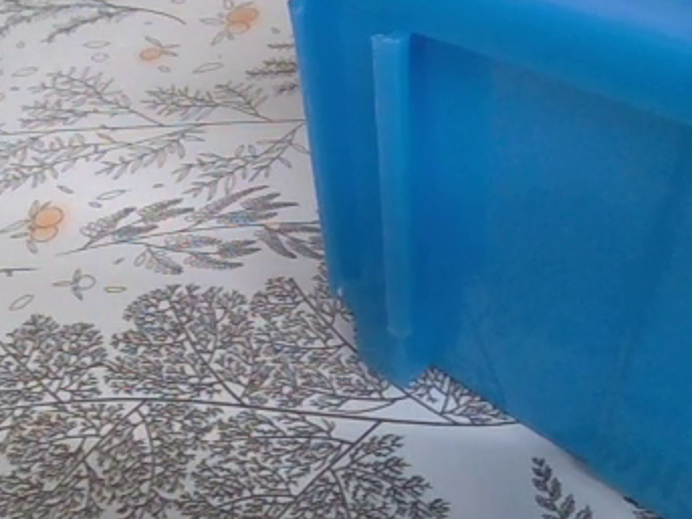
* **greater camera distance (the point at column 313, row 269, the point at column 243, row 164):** point at column 243, row 164
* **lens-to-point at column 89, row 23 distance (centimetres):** 34.9
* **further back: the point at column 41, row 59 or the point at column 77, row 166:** point at column 41, row 59
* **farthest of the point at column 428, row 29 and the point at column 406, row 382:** point at column 406, row 382
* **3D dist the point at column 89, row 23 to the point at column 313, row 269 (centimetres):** 19.1
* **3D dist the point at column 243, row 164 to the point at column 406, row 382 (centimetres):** 10.6
